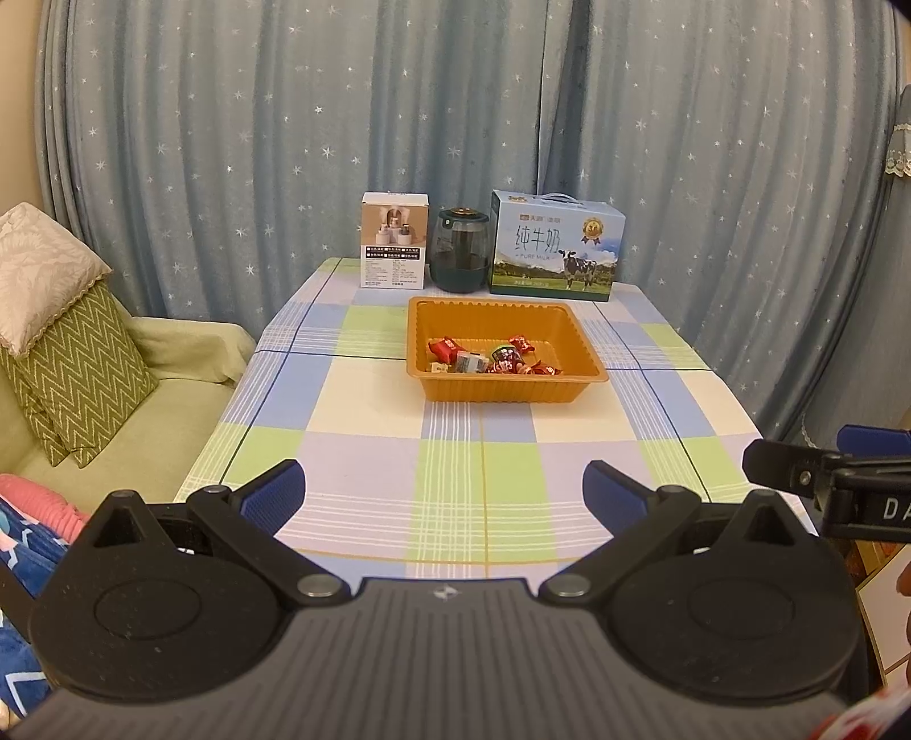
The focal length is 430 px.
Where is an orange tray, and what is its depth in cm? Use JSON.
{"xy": [479, 325], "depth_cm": 71.6}
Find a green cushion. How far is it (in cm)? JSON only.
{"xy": [86, 373], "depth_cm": 79.4}
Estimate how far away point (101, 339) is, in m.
0.85
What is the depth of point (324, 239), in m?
1.07
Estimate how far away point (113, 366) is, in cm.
88.3
